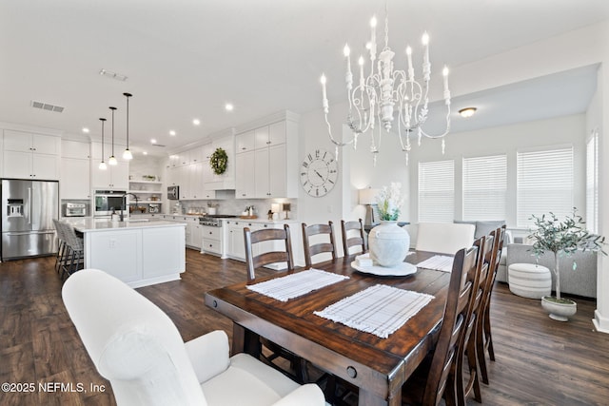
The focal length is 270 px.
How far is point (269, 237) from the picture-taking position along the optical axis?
6.40 ft

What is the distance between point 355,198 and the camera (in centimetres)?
496

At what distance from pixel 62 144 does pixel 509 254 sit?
9.06 m

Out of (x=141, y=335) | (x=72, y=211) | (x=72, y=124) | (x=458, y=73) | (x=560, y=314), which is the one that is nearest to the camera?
(x=141, y=335)

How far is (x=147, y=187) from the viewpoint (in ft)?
28.8

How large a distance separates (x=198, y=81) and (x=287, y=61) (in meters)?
1.32

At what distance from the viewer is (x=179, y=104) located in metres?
4.48

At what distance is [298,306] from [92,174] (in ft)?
24.8

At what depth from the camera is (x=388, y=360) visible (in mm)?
839

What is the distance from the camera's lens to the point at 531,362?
2.04 metres

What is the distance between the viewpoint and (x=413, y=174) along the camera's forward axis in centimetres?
695

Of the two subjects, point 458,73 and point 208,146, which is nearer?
point 458,73

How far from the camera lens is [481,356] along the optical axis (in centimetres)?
181

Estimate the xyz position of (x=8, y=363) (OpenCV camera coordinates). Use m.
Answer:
(-2.18, 1.18, 2.02)

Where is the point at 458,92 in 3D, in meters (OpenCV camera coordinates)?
(1.82, -1.31, 3.25)

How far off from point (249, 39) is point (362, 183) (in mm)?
3225

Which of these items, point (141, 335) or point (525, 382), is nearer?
point (141, 335)

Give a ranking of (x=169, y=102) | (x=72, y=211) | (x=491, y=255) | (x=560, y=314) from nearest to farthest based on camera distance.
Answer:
(x=491, y=255)
(x=560, y=314)
(x=169, y=102)
(x=72, y=211)

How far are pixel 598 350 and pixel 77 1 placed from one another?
4974 millimetres

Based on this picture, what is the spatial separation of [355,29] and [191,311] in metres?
3.31

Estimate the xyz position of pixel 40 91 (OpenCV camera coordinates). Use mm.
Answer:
(-3762, -1586, 3912)

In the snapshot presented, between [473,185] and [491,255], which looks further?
[473,185]

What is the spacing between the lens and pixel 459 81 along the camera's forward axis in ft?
10.6
